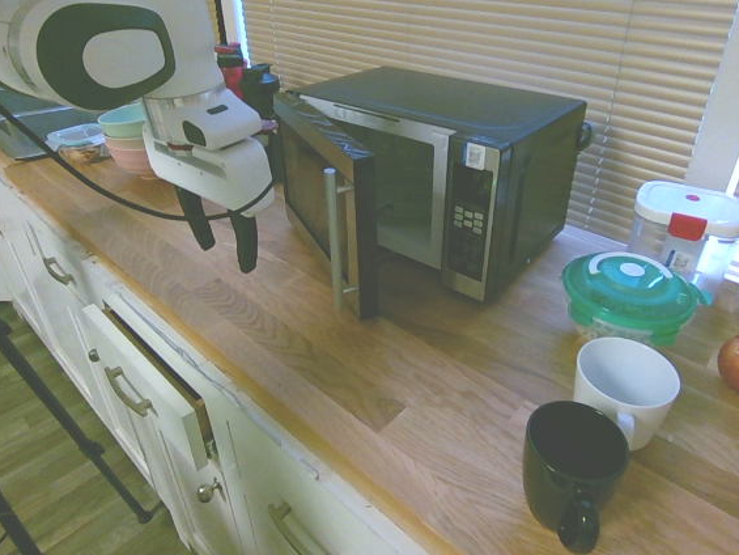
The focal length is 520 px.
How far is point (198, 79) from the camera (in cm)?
51.5
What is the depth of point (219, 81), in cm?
53.6
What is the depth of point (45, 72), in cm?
41.5
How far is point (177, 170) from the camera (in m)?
0.60
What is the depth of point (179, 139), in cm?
52.7
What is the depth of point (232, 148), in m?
0.52
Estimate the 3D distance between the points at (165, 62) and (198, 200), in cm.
21.7
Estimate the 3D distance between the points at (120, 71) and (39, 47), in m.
0.06
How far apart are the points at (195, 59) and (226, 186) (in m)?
0.13
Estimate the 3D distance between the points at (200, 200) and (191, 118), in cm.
16.4
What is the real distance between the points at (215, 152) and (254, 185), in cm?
5.0
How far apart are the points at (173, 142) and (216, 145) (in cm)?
8.0
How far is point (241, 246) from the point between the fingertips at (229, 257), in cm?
6.8
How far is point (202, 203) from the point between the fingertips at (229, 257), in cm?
7.6
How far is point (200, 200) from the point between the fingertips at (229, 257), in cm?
7.9
